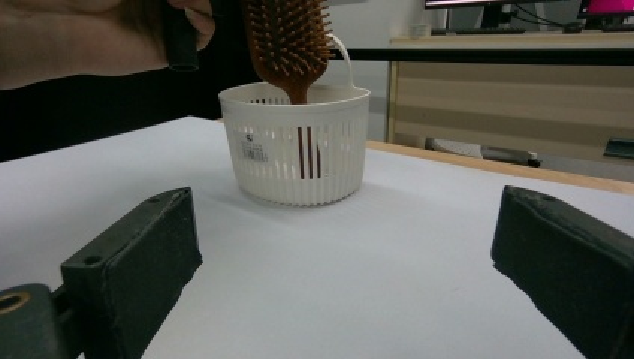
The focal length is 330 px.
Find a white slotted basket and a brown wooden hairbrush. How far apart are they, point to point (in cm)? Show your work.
White slotted basket: pixel (296, 142), depth ≈ 28.7 cm
Brown wooden hairbrush: pixel (284, 23), depth ≈ 29.9 cm
Offset in the image plane ≈ 11.3 cm
Depth offset = 29.9 - 28.7 = 1.2 cm
Straight-line distance = sqrt(offset in the image plane^2 + depth offset^2) = sqrt(11.3^2 + 1.2^2) = 11.4 cm
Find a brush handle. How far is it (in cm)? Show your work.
Pixel: (178, 32)
Edges: (163, 37), (194, 34)
Apparent size = sqrt((194 - 163)^2 + (37 - 34)^2) = 31 px
True size ≈ 2.5 cm
Depth = focal length * true size / apparent size = 330 * 2.5 / 31 = 26.6 cm
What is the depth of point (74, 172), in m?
0.42
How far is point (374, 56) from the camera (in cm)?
114.9
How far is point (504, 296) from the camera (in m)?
0.21
